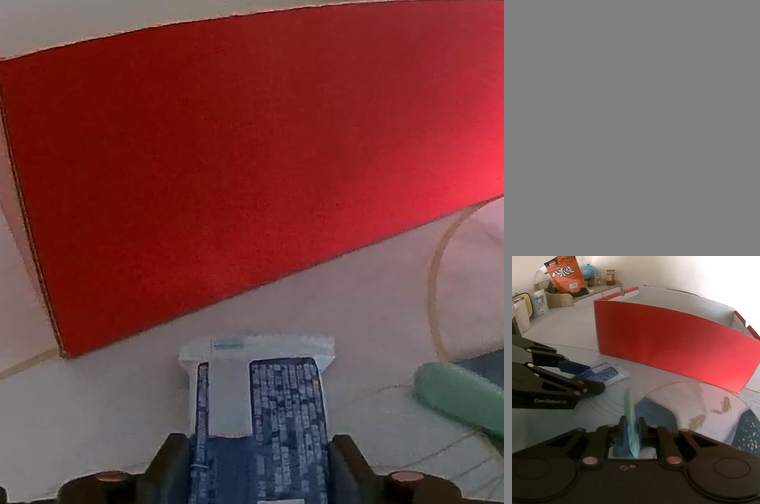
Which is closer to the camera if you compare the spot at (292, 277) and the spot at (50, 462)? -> The spot at (50, 462)
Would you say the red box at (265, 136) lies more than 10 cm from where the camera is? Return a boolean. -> True
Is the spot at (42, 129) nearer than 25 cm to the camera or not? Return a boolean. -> True
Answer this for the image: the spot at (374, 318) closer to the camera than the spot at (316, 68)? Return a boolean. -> False
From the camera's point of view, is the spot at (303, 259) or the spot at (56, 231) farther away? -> The spot at (303, 259)
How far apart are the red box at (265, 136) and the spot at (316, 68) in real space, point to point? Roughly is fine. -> 3 cm
